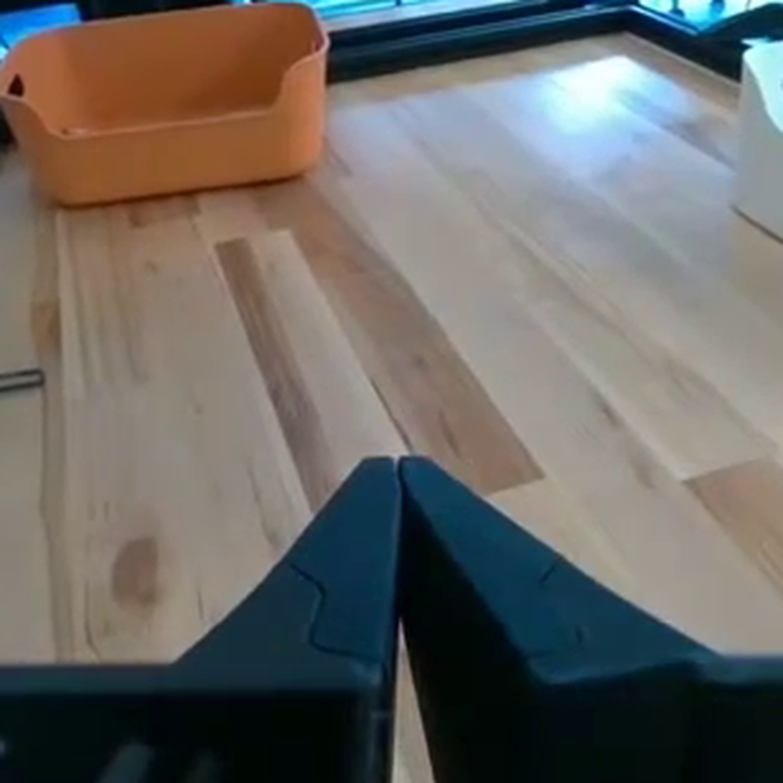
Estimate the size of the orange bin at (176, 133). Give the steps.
Actual size ≈ 18.6 cm
Opposite edges: (8, 124), (323, 82)
Size in pixels = sqrt((323 - 8)^2 + (124 - 82)^2) = 318 px
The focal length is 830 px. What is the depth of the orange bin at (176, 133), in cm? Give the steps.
Distance = focal length * actual size / size in pixels = 830 * 18.6 / 318 = 48.5 cm
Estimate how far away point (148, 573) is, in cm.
28.9
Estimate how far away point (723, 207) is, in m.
0.463
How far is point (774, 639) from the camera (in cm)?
25.0
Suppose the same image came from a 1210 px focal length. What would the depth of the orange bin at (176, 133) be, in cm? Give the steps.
Distance = focal length * actual size / size in pixels = 1210 * 18.6 / 318 = 70.8 cm
